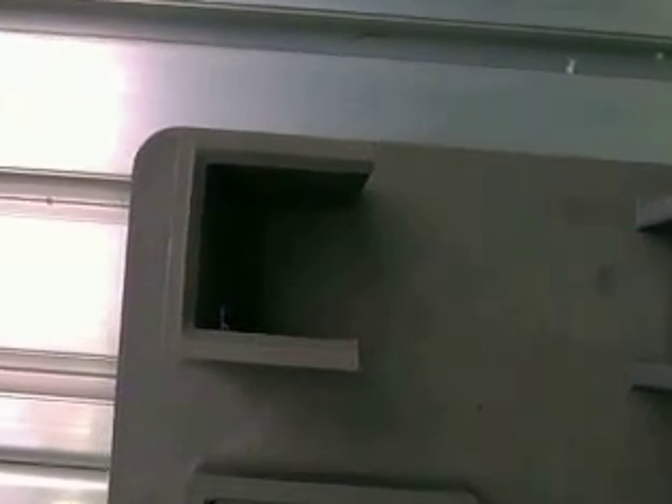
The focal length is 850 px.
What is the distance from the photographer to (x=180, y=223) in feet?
0.460

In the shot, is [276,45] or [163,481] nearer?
[163,481]

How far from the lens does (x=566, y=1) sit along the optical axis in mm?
196

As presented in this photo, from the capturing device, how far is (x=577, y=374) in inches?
7.12

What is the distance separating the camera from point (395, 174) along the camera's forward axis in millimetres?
183

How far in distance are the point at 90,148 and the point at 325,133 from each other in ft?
0.171

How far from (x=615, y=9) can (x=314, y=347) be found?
0.112 metres

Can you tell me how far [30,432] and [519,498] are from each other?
0.350ft

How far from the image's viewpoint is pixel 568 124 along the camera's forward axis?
0.192 m

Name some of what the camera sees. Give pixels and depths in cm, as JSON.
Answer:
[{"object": "grey fixture plate", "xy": [555, 494], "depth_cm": 17.8}]

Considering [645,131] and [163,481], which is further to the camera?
[645,131]

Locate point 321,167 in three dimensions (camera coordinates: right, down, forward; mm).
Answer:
(-3, -14, 145)

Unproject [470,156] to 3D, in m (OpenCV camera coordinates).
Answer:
(0.028, -0.020, 0.184)

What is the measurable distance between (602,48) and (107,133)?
0.112 m

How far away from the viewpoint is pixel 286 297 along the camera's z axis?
7.01 inches

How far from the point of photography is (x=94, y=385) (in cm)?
18.2

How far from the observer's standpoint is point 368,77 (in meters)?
0.191
